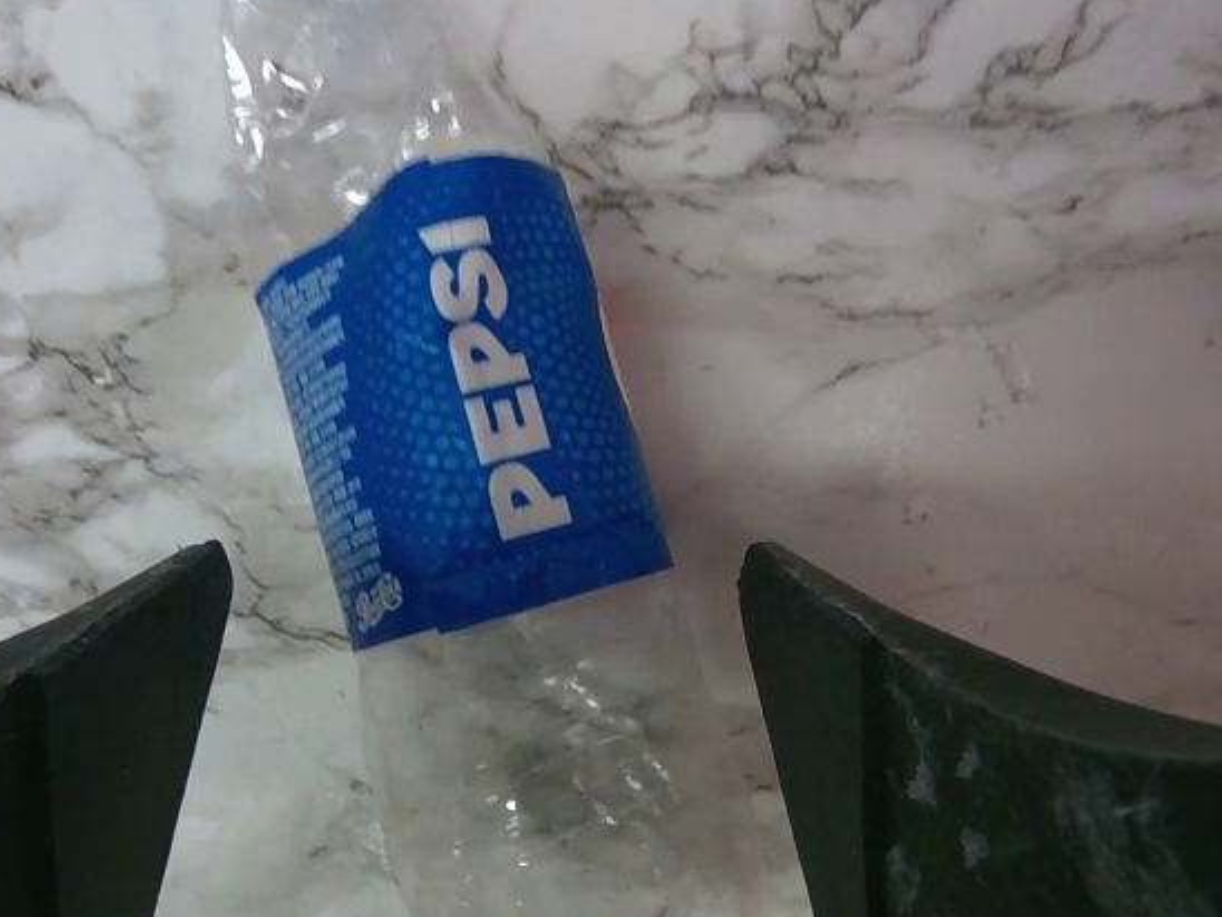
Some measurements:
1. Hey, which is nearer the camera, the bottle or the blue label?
The blue label
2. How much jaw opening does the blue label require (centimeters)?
6.0cm
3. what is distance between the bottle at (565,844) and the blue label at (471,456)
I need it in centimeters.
9.9cm
